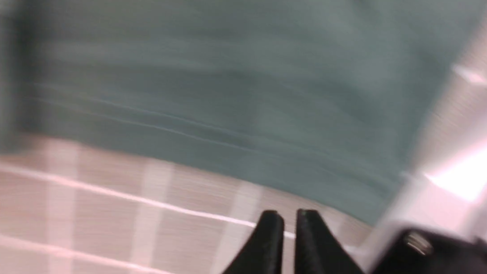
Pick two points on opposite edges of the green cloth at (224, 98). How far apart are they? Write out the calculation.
True size ~ 14.6 cm
Edges: (29, 98), (435, 98)
Size in the image = 435 - 29 = 406 px
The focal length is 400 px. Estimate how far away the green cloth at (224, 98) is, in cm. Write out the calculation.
Depth = focal length * true size / size in the image = 400 * 14.6 / 406 = 14.4 cm
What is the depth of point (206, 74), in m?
0.140
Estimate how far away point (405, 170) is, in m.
0.157
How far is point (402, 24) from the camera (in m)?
0.129
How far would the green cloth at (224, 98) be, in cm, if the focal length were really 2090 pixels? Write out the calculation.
Depth = focal length * true size / size in the image = 2090 * 14.6 / 406 = 75.2 cm
